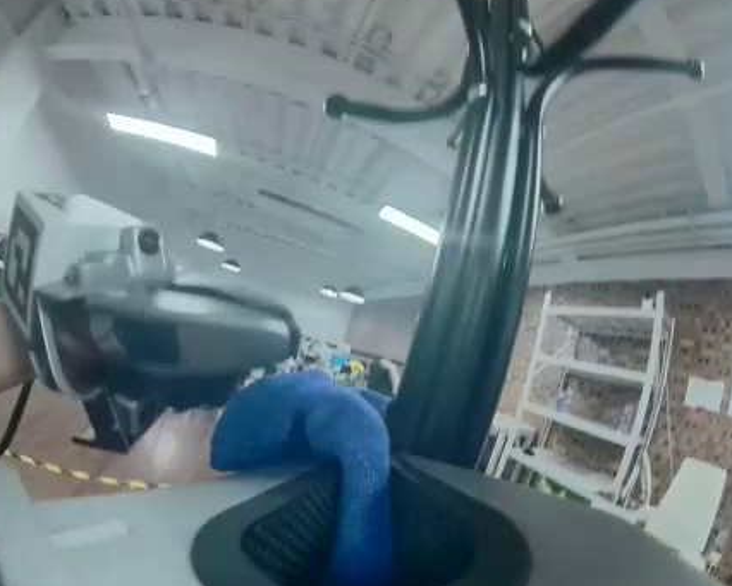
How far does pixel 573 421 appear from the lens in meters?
1.443

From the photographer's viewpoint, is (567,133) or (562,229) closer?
(567,133)

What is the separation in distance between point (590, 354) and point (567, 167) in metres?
1.743

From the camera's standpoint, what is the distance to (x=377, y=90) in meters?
1.693

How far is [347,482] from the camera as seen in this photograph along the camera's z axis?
7.9cm

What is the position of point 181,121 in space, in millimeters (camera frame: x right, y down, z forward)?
(-2186, -2123, 2493)

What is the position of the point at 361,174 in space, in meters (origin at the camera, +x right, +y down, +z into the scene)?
(-0.053, -1.418, 3.006)

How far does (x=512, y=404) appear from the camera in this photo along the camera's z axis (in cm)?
259.3

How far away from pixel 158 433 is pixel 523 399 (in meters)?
3.104

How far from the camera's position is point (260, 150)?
2.974m

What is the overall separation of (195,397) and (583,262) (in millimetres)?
3349

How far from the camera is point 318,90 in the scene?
62.54 inches

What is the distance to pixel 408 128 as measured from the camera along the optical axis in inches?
69.55

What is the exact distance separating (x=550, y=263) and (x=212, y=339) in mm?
3525

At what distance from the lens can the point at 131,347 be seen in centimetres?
9.7

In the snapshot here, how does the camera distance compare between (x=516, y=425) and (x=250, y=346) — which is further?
(x=516, y=425)

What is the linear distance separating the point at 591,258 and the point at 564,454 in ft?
6.693

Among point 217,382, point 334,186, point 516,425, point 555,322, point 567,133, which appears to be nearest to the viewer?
point 217,382

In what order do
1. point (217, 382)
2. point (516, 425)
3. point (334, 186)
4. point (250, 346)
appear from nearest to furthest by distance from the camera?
point (250, 346) → point (217, 382) → point (516, 425) → point (334, 186)

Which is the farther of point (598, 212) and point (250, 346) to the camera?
point (598, 212)

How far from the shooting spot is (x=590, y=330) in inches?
81.08

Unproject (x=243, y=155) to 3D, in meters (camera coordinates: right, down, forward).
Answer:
(-1.570, -1.807, 3.042)

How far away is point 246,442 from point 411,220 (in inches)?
102.40
